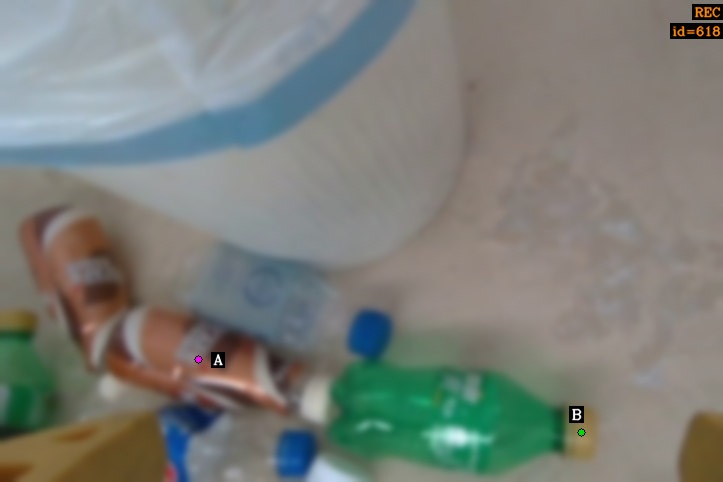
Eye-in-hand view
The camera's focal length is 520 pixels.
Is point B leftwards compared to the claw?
No.
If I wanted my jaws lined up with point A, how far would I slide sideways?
The side-to-side move that centers the gripper on point A is 153 millimetres left.
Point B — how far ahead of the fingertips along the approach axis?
The approach depth from the fingertips to point B is about 147 millimetres.
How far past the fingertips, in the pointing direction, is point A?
Measured along the approach axis, the fingertips are short of point A by 209 millimetres.
